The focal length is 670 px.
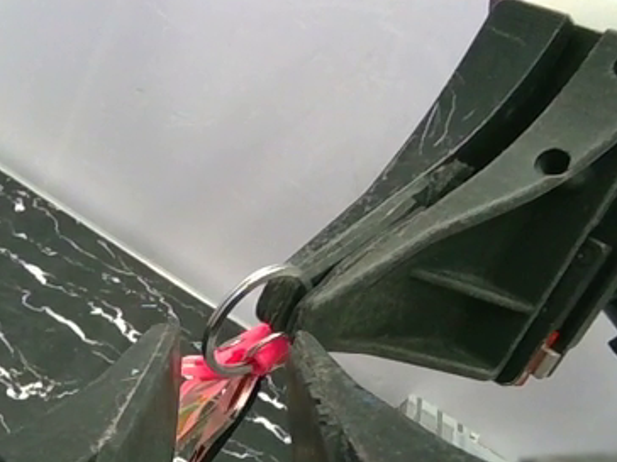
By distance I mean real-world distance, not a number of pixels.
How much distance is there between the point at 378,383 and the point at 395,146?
0.958 ft

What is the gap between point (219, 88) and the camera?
0.680 metres

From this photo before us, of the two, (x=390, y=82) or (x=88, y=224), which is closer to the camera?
(x=390, y=82)

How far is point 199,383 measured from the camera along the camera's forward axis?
158mm

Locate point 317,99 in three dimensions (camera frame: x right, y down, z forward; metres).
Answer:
(0.008, -0.129, 0.665)

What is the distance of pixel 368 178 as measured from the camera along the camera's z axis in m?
0.684

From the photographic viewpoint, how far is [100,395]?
0.326ft

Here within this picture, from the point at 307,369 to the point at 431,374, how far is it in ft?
2.285

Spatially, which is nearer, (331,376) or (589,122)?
(331,376)

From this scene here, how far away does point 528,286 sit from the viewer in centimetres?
19.4

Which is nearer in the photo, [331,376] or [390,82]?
[331,376]

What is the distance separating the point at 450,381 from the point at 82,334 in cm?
42.5

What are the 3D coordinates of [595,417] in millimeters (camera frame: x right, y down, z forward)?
(317, 207, 760)

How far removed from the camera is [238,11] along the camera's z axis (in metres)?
0.649

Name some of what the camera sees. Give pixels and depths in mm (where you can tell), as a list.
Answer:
- round metal ring [231, 303]
- magenta-pink strap [244, 346]: 158 mm

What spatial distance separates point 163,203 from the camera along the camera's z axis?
74.3 centimetres

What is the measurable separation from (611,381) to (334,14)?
1.588ft

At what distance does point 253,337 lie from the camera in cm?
15.8
